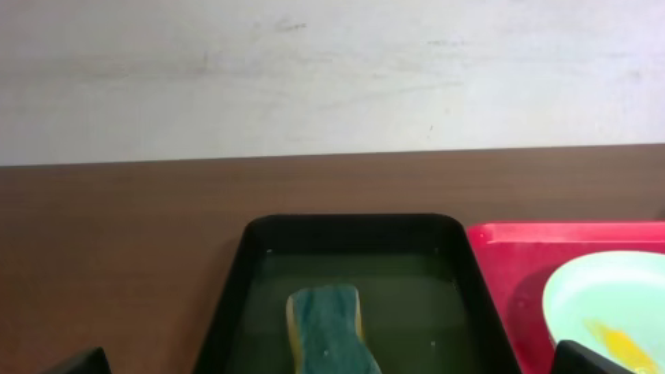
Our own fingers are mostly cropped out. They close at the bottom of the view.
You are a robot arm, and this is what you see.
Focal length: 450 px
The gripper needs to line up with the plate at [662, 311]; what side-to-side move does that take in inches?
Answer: 9.9 inches right
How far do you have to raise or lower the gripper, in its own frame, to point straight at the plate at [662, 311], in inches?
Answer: 5.7 inches down
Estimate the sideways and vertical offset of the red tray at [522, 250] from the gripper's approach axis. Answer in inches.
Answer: 6.9 inches right, 5.6 inches down
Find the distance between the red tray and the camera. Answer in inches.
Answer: 16.2 inches
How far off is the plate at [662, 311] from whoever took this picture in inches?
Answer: 13.1 inches
